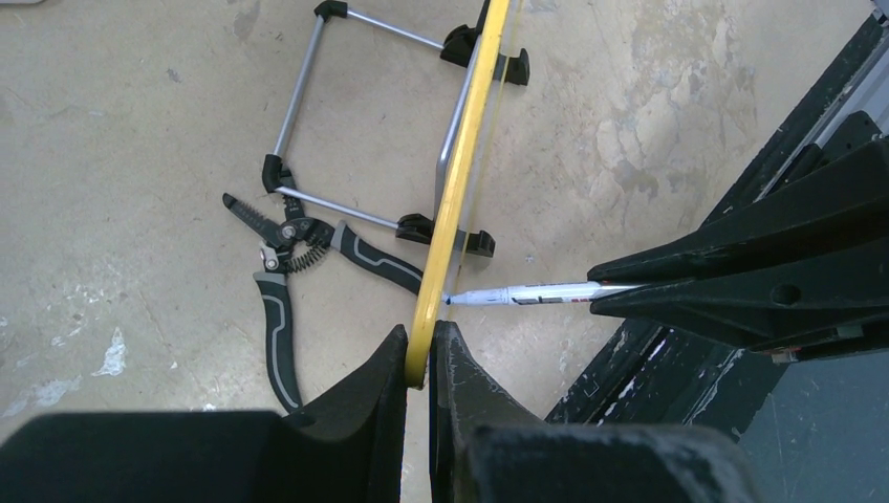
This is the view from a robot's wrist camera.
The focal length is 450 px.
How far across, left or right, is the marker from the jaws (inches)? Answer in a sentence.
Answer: The horizontal offset in the image from the tool tip to the marker is 2.5 inches right.
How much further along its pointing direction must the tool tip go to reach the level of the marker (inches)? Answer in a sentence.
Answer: In the gripper's forward direction, the gap from the tips to the marker measures 2.1 inches.
